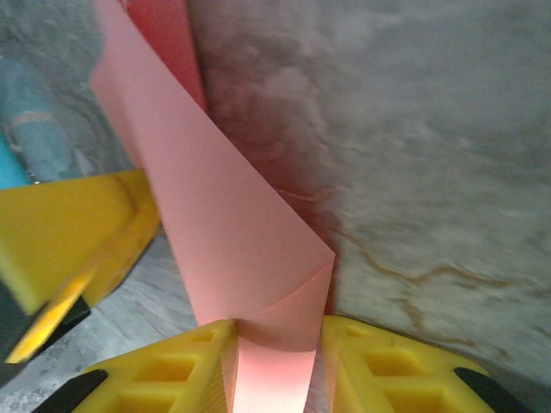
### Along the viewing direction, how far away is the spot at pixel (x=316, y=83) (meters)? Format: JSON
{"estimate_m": 0.070}

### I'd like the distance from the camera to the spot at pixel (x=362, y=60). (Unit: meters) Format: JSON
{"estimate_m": 0.062}

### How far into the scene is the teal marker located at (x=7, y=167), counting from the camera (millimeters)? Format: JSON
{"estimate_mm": 295}

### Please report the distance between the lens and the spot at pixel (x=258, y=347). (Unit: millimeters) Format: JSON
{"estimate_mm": 112}

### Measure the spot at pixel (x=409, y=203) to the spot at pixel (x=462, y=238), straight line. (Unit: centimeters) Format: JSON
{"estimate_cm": 1.1}

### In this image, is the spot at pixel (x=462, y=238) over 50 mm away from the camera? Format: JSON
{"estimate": true}

